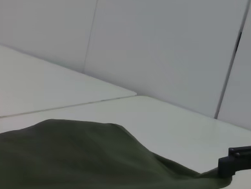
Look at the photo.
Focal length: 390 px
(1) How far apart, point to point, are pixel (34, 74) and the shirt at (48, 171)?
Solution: 19.5 inches.
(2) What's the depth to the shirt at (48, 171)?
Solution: 16.5 inches.
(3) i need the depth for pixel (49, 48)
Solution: 42.1 inches.
